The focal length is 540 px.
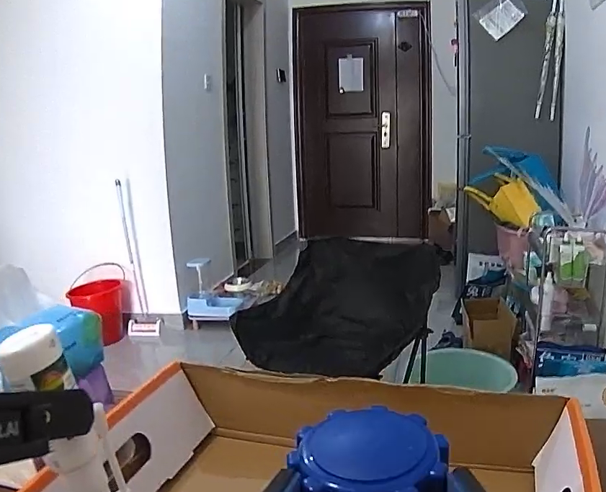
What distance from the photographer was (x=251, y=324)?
153.9 centimetres

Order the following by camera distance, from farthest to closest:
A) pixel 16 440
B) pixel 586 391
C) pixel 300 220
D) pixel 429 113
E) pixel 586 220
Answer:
pixel 300 220 → pixel 429 113 → pixel 586 220 → pixel 586 391 → pixel 16 440

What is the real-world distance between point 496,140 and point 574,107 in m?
0.490

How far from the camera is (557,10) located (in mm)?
2388

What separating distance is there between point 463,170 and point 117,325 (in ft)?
6.535

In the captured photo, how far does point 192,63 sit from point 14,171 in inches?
47.26

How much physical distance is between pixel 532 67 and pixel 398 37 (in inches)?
76.13

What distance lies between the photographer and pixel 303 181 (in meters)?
4.712

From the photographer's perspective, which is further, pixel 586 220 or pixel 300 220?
pixel 300 220

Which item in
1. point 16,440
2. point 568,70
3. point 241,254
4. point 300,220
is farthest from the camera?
point 300,220

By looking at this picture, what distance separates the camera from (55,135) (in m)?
2.734

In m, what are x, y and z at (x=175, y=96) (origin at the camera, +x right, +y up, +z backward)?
(-0.680, 0.804, -2.726)

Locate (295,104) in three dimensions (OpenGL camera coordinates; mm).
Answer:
(-91, 1237, -4585)

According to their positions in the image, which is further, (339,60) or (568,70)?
(339,60)

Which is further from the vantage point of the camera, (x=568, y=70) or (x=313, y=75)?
(x=313, y=75)

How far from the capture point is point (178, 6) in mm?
2645

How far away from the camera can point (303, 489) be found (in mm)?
124

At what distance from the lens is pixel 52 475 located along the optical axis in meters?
0.291

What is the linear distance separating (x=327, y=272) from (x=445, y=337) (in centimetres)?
85.4

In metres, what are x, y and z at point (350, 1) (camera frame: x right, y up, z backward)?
(0.332, 2.106, -4.230)

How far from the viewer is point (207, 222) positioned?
3.177 metres

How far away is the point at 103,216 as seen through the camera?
9.080 feet

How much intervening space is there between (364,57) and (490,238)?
2.298m
